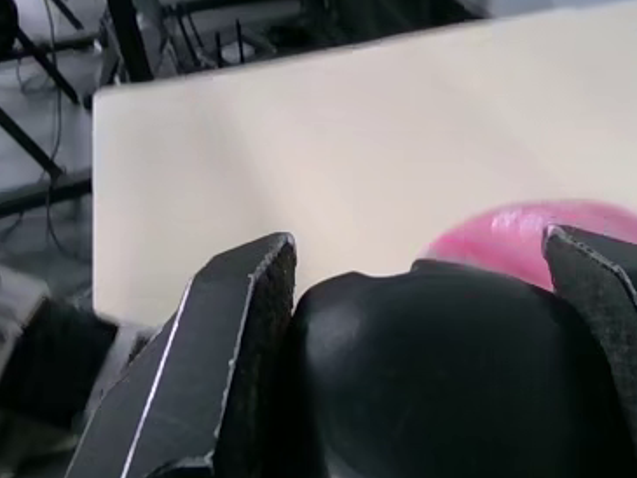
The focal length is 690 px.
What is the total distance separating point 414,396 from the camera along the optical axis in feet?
0.234

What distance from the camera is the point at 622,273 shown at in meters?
0.074

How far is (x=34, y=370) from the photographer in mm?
328

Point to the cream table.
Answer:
[370, 152]

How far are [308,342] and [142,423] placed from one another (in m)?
0.024

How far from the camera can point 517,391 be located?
0.072 m

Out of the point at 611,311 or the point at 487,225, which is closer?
the point at 611,311

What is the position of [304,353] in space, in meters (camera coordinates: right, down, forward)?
(-0.002, 0.013, 0.080)

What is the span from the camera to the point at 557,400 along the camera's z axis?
72 mm

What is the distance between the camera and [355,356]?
7.6 cm

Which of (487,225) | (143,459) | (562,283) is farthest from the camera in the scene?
(487,225)

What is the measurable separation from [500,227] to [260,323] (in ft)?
0.865

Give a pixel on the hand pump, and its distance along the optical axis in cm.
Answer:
(442, 470), 6.6 cm

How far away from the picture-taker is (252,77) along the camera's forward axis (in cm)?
79.3

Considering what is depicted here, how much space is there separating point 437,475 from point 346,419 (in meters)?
0.011

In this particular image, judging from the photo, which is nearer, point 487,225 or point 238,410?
point 238,410

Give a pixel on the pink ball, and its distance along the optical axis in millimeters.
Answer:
(506, 243), 314 millimeters

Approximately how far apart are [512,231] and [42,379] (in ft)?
0.761

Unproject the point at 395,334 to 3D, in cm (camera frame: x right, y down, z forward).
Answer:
(0.9, 1.1, 7.7)

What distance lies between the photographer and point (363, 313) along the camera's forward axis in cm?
8.1
